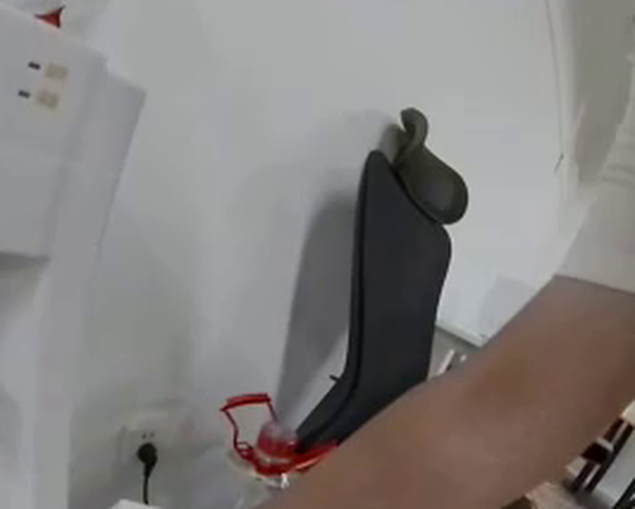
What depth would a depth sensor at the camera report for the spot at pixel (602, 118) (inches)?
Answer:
116.2 inches
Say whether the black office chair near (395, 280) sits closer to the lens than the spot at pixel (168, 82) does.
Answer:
No
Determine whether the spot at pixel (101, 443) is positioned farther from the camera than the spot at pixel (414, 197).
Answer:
No
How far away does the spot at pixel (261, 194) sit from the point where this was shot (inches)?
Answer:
24.6 inches
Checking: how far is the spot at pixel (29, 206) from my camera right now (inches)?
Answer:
5.7 inches
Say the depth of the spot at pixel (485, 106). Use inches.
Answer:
46.9 inches
